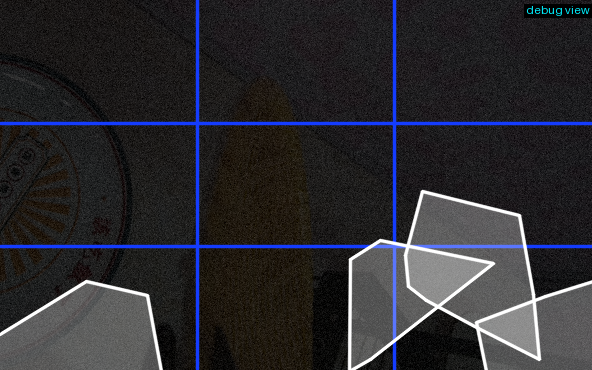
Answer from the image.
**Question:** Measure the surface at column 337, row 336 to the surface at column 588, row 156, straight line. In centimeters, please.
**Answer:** 38

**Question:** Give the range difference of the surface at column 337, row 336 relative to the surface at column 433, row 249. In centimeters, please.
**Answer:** -30

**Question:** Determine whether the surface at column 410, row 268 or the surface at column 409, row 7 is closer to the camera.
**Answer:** surface at column 409, row 7

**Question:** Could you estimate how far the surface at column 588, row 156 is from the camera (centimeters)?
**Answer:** 57

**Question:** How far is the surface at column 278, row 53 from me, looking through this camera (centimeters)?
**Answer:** 45

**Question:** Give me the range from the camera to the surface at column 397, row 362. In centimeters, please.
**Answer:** 57

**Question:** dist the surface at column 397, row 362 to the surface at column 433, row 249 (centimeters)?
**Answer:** 18

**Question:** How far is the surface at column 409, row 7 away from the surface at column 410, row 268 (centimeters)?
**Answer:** 36

